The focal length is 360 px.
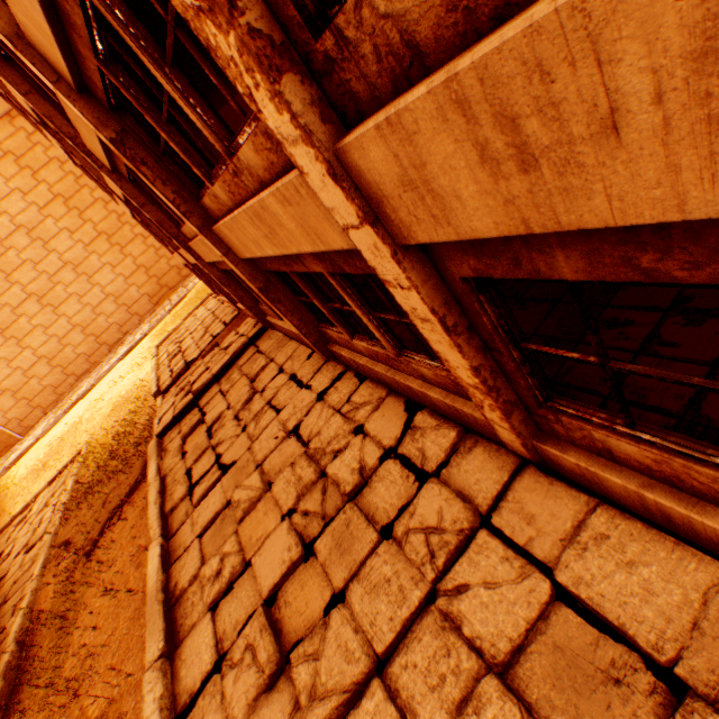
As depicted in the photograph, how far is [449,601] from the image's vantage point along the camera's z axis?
3.34 meters

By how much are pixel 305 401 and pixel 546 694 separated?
563 centimetres

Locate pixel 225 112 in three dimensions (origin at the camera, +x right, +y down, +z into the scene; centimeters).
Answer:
(-698, -1282, 1869)

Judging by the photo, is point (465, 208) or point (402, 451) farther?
point (402, 451)

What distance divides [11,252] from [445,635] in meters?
42.3

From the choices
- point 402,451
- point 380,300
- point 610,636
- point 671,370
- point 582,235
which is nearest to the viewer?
point 582,235

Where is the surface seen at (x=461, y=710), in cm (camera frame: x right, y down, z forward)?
(79, 273, 280)

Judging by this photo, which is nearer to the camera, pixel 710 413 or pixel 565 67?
pixel 565 67

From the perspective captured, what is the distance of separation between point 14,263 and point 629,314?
140 ft

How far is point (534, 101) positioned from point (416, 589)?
13.0 feet

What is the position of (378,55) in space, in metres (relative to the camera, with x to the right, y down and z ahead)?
(0.08, -1.26, 1.49)

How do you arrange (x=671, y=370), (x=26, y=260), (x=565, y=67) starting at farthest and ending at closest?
(x=26, y=260) > (x=671, y=370) > (x=565, y=67)

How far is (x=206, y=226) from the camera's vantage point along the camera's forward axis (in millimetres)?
6176

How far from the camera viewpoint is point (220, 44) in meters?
1.81

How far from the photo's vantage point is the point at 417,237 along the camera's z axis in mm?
2086

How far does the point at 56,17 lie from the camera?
357 cm

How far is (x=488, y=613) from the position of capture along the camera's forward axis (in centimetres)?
309

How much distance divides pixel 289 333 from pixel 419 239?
8732mm

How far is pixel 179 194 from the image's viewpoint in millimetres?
5887

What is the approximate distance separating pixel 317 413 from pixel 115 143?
533 centimetres

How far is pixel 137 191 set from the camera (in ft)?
31.6

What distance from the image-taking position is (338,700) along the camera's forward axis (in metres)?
3.29
